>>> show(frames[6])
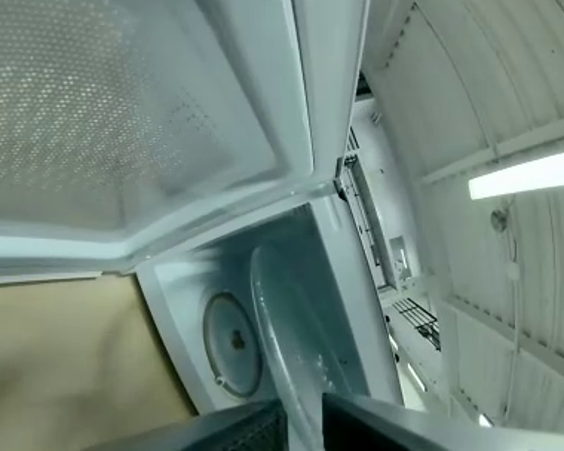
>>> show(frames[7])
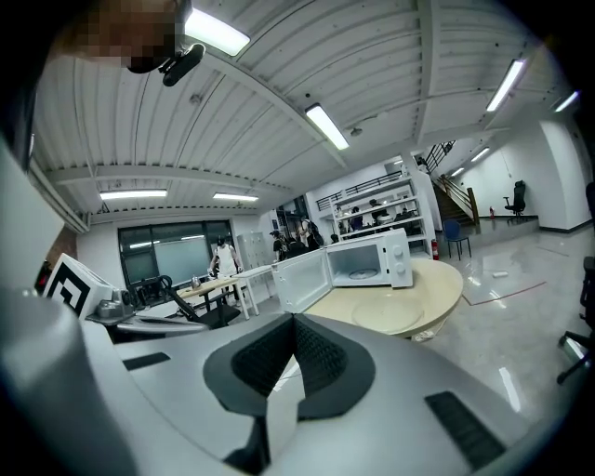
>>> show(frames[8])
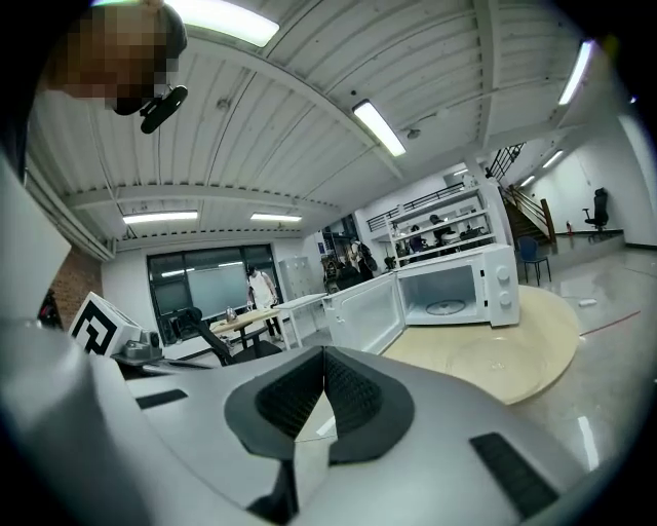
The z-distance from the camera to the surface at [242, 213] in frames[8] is 3.14 m.
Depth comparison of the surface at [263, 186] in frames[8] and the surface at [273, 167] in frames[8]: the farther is the surface at [263, 186] in frames[8].
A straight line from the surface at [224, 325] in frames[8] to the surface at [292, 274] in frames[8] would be 2.78 m long.
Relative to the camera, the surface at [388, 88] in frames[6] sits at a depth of 3.10 m.
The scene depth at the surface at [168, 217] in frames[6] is 0.16 m.
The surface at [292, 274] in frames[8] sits 4.43 m from the camera.
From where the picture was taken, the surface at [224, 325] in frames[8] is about 1.74 m away.
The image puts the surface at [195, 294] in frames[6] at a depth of 0.27 m.
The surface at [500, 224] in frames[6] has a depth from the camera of 1.40 m.
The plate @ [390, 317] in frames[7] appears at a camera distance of 0.39 m.
